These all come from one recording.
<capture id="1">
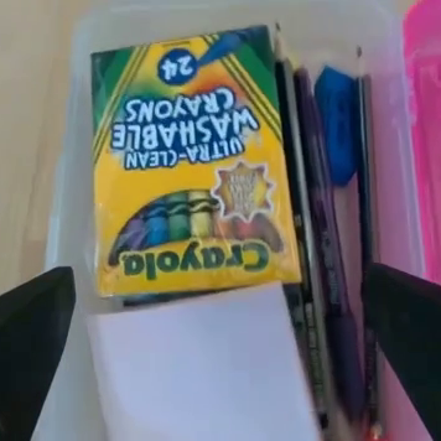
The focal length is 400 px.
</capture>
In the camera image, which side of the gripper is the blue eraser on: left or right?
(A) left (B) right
(B) right
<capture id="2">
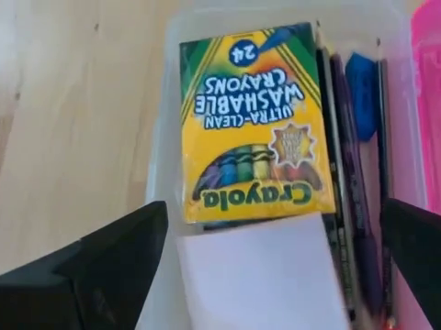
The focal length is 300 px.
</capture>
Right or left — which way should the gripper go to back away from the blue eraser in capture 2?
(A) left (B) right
(A) left
